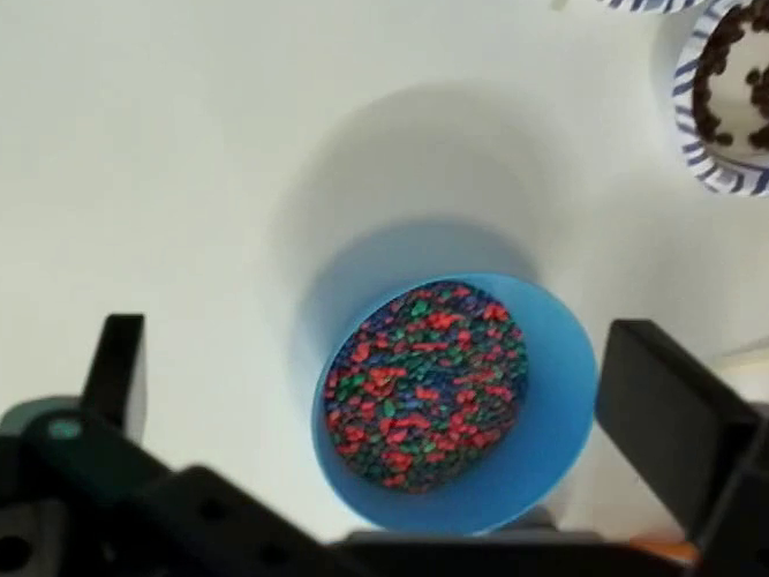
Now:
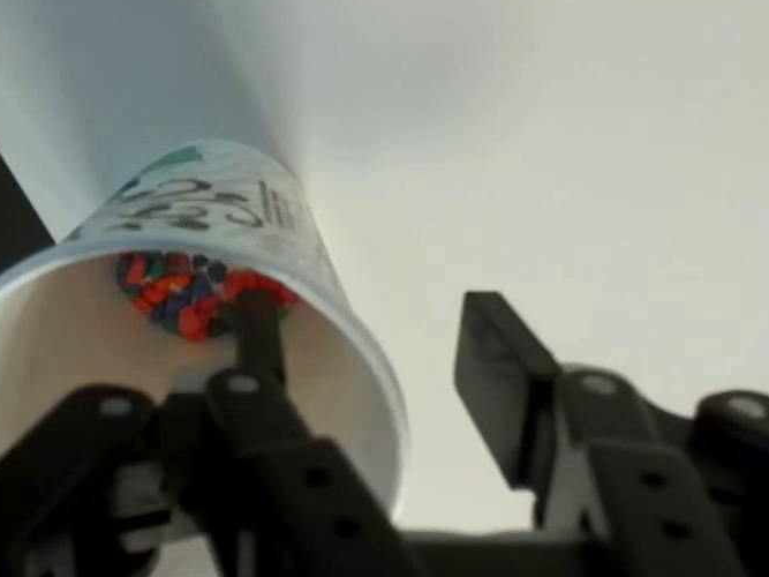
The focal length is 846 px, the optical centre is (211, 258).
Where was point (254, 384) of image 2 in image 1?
on the gripper
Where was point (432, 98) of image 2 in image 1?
out of view
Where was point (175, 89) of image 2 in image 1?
out of view
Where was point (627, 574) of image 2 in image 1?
on the gripper
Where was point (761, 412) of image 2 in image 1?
on the gripper
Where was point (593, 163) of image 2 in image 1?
[60, 245]
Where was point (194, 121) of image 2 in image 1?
out of view
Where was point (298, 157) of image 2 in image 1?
out of view
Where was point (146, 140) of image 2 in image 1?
out of view
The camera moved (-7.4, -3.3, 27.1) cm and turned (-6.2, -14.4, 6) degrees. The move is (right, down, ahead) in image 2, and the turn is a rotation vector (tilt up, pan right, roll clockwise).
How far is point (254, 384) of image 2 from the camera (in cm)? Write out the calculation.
In image 1: it moves with the camera, so can't triangulate
Depth by eye: about 12.6 cm
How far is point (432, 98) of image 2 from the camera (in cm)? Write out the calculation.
In image 1: out of view, so can't triangulate
Depth by eye: about 23.8 cm
